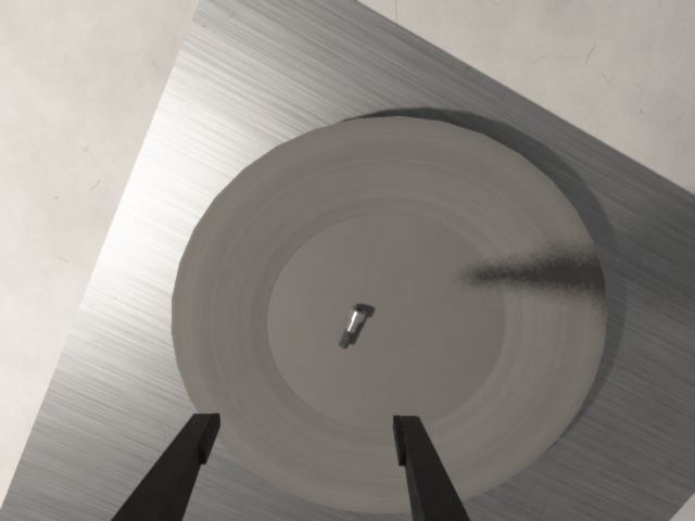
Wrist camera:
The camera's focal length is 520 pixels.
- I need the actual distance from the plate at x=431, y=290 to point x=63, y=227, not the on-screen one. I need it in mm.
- ~213 mm.
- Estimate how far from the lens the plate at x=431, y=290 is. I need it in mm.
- ~300 mm.
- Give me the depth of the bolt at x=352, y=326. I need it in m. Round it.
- ~0.30 m.
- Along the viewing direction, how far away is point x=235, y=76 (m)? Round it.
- ~0.27 m.
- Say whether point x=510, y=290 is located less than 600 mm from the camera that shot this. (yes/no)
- Yes.
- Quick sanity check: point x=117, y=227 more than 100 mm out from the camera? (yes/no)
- Yes.
